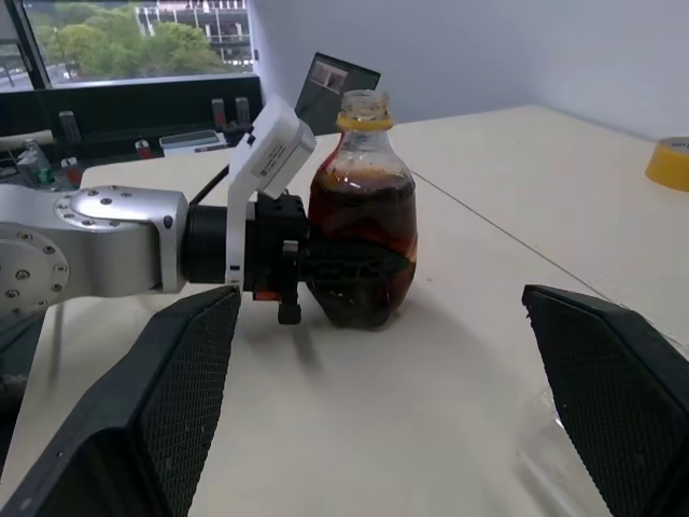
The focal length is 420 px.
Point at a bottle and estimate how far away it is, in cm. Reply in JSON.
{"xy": [362, 187], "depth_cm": 24.1}
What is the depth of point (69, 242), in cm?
21.1
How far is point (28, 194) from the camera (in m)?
0.221
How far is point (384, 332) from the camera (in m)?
0.285
